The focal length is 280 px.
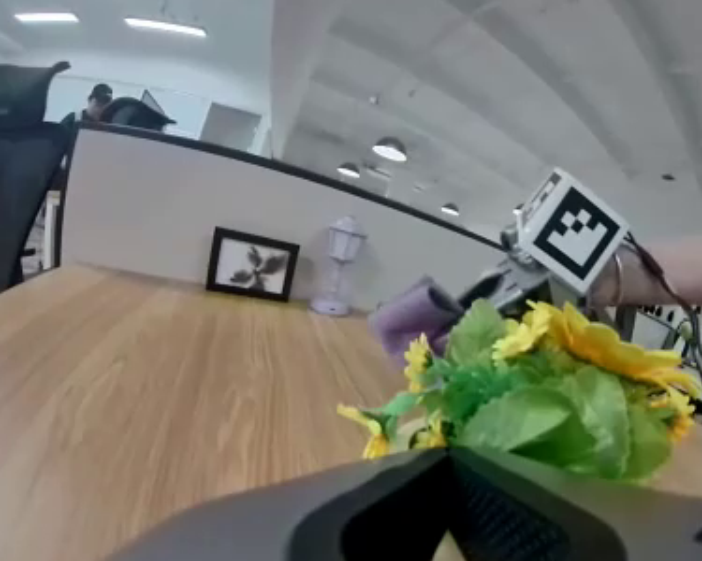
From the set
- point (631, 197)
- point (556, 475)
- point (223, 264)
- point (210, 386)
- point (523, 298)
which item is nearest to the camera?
point (556, 475)

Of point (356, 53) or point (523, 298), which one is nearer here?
point (523, 298)

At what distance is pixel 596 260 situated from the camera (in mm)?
143

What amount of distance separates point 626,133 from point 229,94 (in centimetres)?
586.3

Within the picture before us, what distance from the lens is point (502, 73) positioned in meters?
2.905

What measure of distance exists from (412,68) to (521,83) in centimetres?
152.2

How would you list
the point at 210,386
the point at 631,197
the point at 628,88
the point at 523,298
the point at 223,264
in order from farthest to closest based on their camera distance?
the point at 631,197 > the point at 628,88 > the point at 223,264 > the point at 210,386 > the point at 523,298

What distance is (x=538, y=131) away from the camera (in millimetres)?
3638

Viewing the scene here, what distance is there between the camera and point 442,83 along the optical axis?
3.607 m

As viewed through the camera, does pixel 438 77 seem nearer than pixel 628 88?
No

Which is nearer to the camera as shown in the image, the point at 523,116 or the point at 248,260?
the point at 248,260

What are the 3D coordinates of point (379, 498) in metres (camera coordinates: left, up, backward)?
(-0.004, -0.061, -0.066)

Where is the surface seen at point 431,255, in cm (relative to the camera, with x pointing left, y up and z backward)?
(-18.7, 6.3, -64.9)

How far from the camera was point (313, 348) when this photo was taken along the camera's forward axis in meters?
0.385

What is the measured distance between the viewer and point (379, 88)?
13.529 feet

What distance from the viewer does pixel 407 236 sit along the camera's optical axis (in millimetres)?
624

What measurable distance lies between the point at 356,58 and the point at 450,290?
4348 millimetres

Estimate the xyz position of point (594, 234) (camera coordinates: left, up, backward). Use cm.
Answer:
(-15.8, 3.6, -14.1)

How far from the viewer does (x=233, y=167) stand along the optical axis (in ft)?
1.679

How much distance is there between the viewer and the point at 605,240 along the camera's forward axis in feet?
0.453

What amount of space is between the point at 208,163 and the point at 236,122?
15.501ft

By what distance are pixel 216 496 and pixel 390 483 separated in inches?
5.29

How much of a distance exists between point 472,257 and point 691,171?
500.9cm
